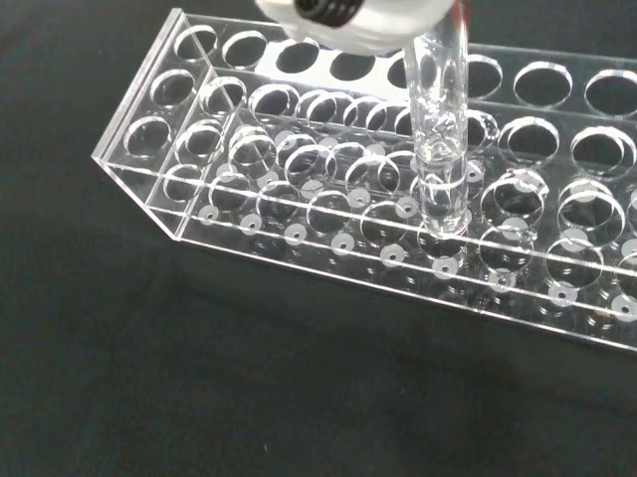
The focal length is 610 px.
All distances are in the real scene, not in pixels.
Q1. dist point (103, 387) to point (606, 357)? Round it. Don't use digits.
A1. eight inches

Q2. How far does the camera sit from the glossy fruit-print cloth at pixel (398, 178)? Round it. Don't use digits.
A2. glossy fruit-print cloth not visible

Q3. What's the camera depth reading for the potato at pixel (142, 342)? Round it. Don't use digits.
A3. no potato visible

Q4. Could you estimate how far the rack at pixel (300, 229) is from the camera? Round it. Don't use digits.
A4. eleven inches

